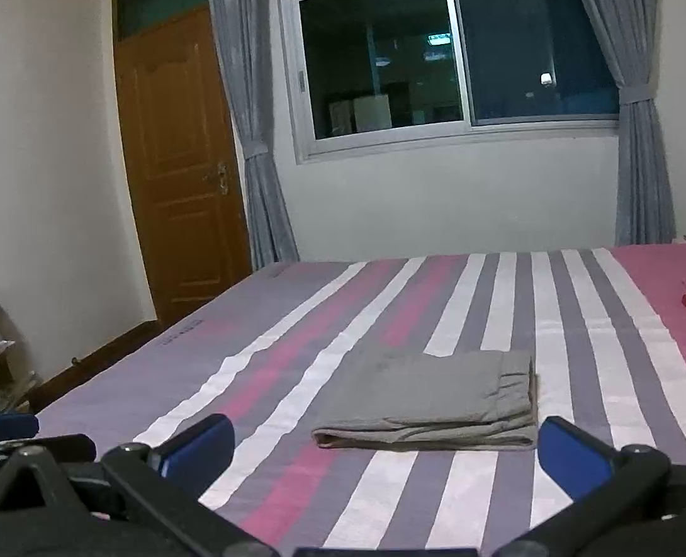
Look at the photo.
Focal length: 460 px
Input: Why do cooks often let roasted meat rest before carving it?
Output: Resting helps the meat hold on to its juices when it is cut.
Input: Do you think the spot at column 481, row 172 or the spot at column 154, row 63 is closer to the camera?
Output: spot at column 481, row 172
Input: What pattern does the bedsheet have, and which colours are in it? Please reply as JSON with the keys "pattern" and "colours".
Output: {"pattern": "stripes", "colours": ["grey", "white", "pink"]}
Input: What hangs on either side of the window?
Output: A grey curtain hangs on each side of the window.
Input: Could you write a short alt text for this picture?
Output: A robot gripper reaches toward a folded fabric item in a bedroom at night.
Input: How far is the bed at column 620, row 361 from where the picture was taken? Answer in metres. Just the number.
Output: 0.65
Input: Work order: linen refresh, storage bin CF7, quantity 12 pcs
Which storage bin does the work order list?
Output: The work order lists storage bin CF7.
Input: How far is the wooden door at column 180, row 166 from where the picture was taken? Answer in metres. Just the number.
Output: 2.46
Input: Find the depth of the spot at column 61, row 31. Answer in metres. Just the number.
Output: 2.09
